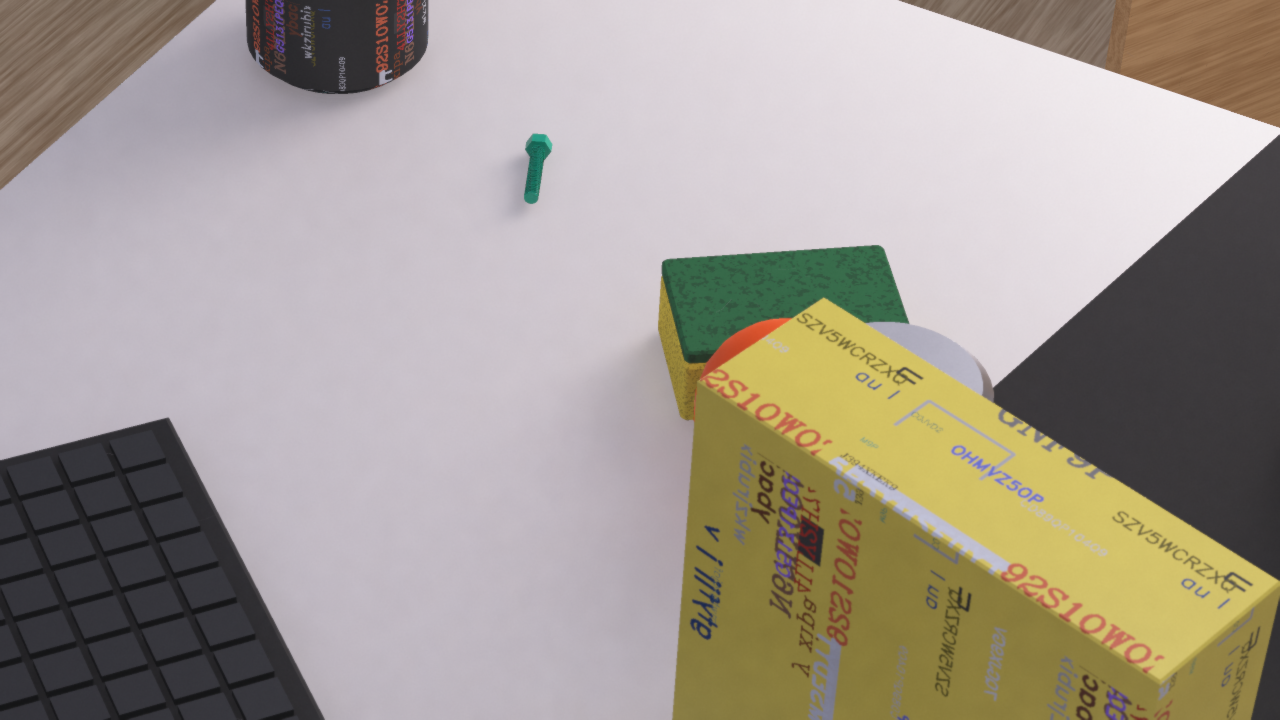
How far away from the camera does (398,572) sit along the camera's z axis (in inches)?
47.72

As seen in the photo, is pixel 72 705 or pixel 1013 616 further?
pixel 72 705

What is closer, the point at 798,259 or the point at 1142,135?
the point at 798,259

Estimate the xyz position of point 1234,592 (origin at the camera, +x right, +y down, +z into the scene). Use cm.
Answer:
(16.0, 6.3, 92.5)

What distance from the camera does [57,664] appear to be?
1.147 m

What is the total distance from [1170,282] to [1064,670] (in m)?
0.455

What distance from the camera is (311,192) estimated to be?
137.4 centimetres

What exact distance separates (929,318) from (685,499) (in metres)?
0.144

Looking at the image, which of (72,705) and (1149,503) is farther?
(72,705)

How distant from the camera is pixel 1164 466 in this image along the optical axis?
127.2cm

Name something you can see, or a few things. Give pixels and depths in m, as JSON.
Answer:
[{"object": "bolt", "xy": [537, 156], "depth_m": 1.387}]

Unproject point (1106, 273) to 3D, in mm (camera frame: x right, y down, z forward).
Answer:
(185, -34, 1358)

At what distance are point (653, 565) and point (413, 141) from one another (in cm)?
26.3

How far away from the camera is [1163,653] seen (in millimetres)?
907

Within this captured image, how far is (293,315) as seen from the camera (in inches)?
51.81

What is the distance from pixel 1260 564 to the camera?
1235 millimetres

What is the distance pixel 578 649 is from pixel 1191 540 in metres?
0.306

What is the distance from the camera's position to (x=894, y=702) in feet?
3.235
